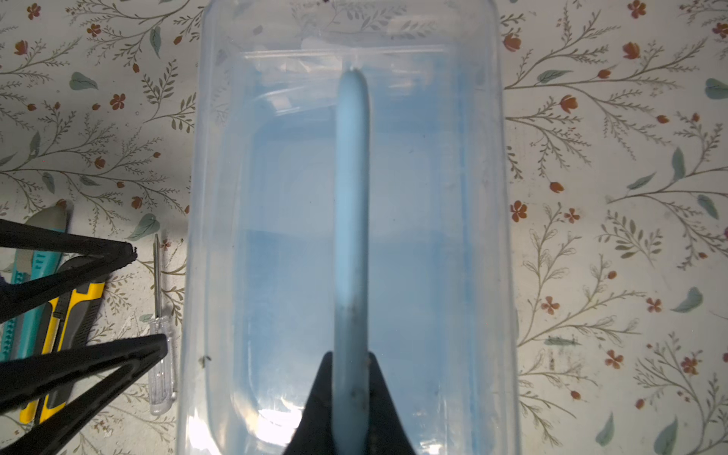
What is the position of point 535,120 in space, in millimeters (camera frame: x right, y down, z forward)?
(170, -87, 233)

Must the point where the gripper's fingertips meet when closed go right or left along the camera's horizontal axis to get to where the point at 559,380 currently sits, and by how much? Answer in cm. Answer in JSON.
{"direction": "right", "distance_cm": 17.4}

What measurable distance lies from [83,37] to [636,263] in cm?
56.7

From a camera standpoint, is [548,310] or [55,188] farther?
[55,188]

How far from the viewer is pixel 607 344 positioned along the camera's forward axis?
212 millimetres

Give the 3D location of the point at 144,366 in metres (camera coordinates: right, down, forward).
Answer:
(-0.106, 0.070, 0.131)

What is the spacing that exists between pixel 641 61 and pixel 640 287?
19.0 centimetres

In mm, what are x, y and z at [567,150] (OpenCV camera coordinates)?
(196, -60, 229)

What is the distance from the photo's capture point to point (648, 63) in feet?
0.761

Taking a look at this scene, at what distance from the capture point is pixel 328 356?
0.073 meters

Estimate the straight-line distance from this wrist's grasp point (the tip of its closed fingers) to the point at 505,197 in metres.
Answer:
0.205

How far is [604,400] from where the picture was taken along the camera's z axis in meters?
0.208

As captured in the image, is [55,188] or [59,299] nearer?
[59,299]

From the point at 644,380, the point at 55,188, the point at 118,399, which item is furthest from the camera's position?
the point at 55,188

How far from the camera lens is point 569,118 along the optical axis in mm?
231

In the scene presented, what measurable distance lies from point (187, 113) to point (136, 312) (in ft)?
0.605

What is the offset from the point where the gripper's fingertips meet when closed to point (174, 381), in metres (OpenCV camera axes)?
(-0.157, 0.084, 0.133)

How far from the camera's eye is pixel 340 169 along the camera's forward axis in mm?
66

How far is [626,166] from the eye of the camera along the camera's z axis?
22.5cm

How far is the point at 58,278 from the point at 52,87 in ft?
0.746

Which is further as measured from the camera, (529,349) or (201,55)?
(201,55)

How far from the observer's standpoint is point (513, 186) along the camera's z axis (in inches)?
8.99

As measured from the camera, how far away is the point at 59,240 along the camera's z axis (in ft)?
0.500

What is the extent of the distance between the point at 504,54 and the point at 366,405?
0.296 meters

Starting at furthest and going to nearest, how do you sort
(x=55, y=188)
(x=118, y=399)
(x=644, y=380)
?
(x=55, y=188) → (x=118, y=399) → (x=644, y=380)

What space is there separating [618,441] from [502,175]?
0.220m

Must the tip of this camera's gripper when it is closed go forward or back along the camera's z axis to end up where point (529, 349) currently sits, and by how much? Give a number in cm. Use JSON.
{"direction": "forward", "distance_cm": 12.0}
